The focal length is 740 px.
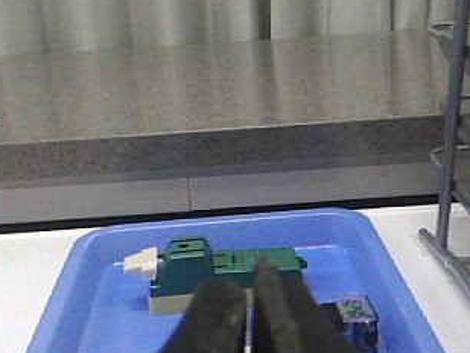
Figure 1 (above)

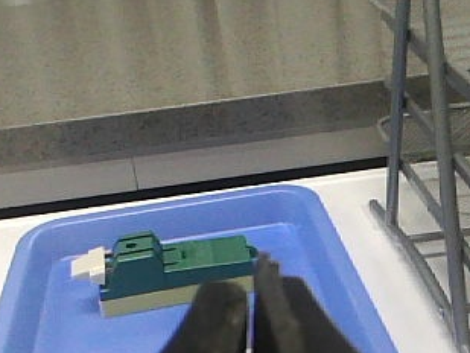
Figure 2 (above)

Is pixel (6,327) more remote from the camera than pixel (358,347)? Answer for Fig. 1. yes
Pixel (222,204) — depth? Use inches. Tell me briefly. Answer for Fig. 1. The depth is 30.7 inches.
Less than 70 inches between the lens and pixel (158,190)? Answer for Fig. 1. yes
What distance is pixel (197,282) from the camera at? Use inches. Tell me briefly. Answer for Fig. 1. About 23.0 inches.
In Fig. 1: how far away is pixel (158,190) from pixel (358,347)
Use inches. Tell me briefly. approx 12.9 inches
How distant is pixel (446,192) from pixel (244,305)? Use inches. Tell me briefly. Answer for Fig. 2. ~14.6 inches
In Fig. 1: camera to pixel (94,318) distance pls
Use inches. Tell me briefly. 23.2 inches.
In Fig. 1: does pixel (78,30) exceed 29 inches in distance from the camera yes
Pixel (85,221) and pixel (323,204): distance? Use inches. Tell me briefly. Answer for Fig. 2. The distance is about 8.2 inches.
